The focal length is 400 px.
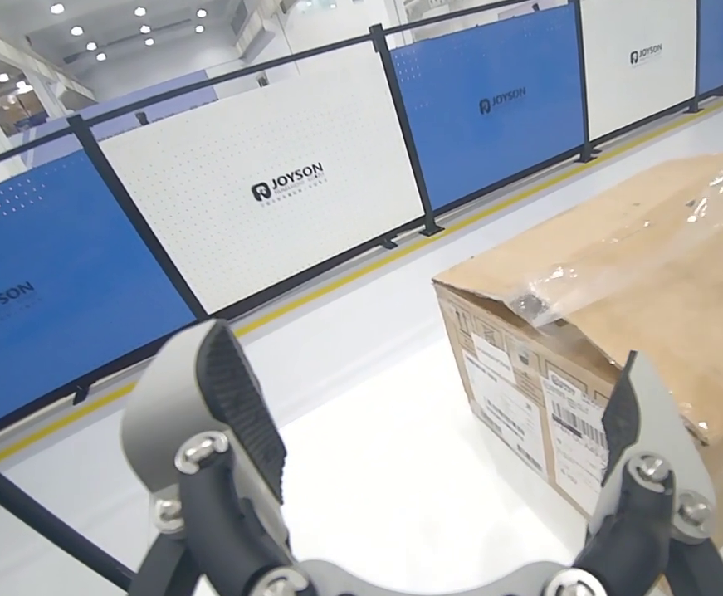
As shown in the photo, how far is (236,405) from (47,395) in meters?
2.740

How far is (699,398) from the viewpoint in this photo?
0.486 feet

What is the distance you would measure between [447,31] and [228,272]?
199.3 centimetres

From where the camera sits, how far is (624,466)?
0.072 meters

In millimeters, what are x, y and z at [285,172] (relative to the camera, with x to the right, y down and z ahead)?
(-412, -696, 2359)

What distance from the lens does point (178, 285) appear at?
7.597ft

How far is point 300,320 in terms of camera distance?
7.475ft

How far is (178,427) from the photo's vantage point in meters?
0.081

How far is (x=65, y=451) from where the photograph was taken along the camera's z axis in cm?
192.6

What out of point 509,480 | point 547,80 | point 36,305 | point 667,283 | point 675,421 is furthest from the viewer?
point 547,80

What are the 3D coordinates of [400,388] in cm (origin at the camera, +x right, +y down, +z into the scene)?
(4.7, 11.0, 47.6)

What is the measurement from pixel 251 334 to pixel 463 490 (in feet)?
6.939

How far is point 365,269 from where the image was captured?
256.8cm

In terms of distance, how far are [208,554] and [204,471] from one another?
0.015 metres

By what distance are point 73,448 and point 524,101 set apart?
3.313 metres

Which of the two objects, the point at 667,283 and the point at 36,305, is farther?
the point at 36,305

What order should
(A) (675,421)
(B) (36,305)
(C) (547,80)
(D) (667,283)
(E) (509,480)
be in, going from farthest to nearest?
(C) (547,80) → (B) (36,305) → (E) (509,480) → (D) (667,283) → (A) (675,421)

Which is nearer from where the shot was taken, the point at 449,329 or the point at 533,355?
the point at 533,355

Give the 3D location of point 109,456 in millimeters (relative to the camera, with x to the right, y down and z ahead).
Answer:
(-1069, 675, 1764)

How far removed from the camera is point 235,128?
7.220 ft

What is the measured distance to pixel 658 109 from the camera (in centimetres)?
314.0

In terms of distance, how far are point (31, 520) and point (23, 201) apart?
1966mm

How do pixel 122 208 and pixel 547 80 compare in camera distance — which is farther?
pixel 547 80
